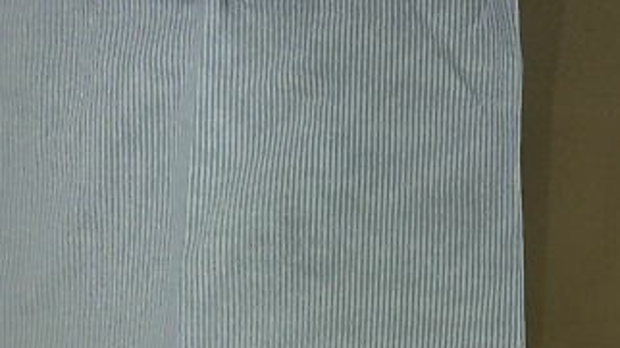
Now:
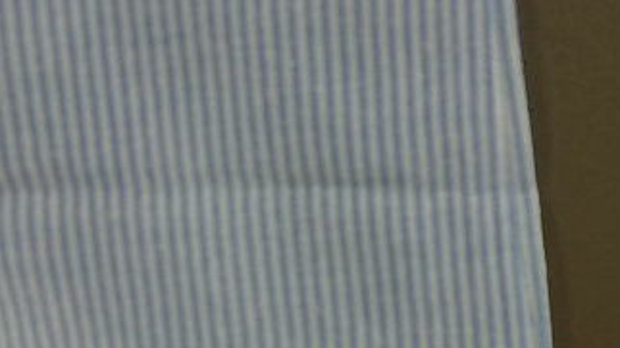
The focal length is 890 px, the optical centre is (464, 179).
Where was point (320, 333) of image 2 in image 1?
out of view
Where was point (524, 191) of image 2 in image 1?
out of view
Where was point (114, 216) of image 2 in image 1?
out of view
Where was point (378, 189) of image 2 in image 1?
out of view
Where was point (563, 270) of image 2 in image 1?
out of view
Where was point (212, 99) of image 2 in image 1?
out of view
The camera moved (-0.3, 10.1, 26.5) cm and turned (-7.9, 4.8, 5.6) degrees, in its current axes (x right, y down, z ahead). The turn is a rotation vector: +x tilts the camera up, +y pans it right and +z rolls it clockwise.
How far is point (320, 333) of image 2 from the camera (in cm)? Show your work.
Match in image 1: out of view, so can't triangulate
Depth ≈ 14.7 cm
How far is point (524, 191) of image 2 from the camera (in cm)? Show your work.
Match in image 1: out of view, so can't triangulate
Depth ≈ 14.3 cm
